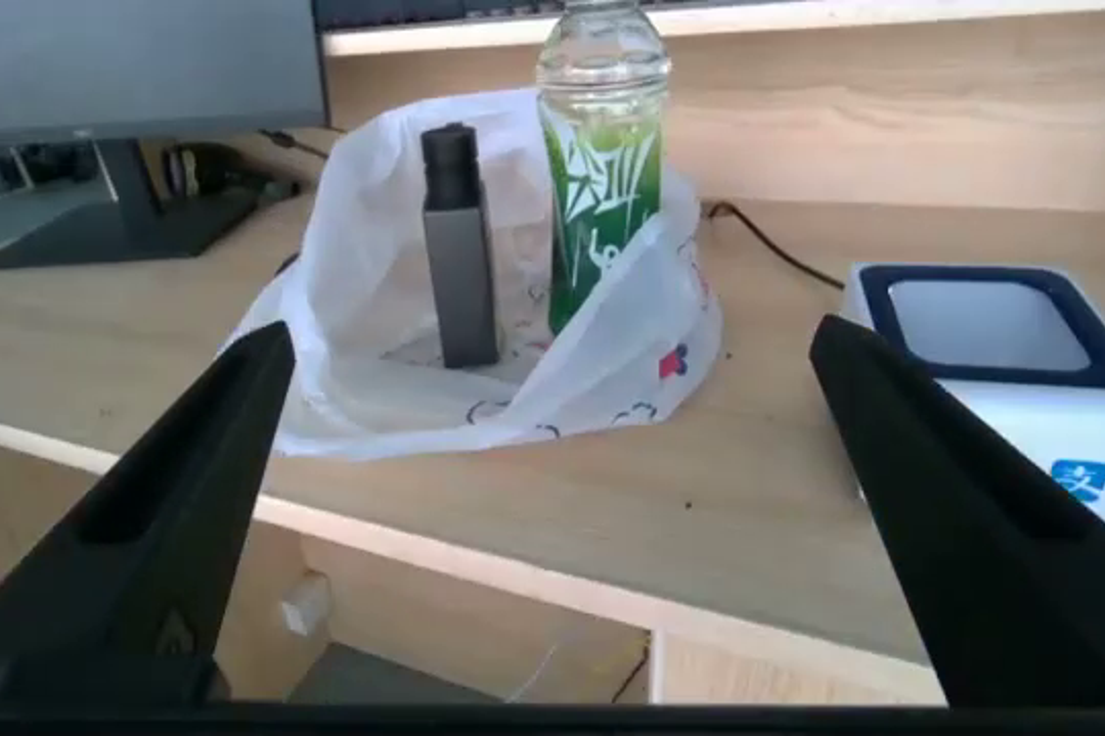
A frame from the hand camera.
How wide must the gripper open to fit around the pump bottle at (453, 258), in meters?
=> 0.037 meters
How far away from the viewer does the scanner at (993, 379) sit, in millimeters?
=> 281 millimeters
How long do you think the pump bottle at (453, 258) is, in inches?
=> 5.8 inches
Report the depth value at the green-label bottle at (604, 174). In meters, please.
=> 0.340 meters
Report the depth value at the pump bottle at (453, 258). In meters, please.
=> 0.394 meters
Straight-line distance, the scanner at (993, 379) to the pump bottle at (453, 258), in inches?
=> 10.7 inches
